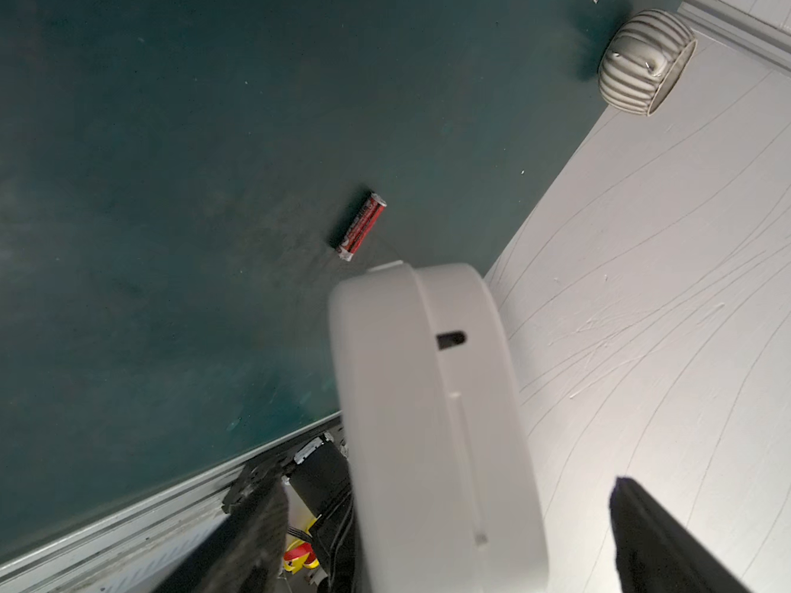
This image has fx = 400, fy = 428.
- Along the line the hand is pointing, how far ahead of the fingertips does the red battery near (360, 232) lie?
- 19.8 centimeters.
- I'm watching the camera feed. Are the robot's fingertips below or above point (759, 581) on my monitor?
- Above.
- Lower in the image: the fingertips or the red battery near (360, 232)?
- The fingertips.
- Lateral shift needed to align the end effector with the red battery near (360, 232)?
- Left 6.1 centimeters.
